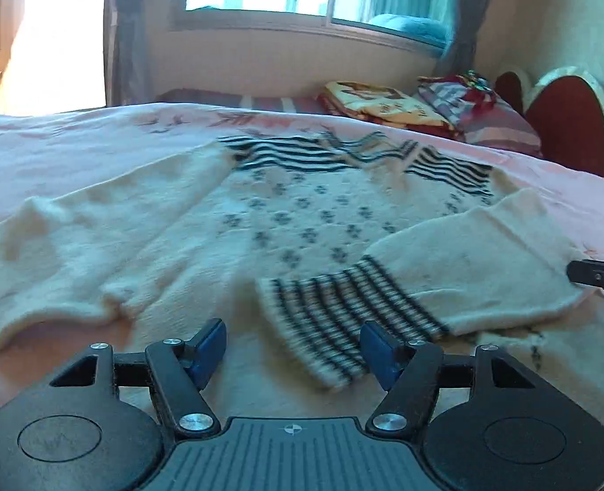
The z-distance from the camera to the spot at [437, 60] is 69 in.
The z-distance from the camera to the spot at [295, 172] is 12 in.
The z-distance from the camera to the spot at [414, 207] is 11 in.
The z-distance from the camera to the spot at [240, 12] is 59 in.
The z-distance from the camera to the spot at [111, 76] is 56 in.
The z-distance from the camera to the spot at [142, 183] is 10 in.
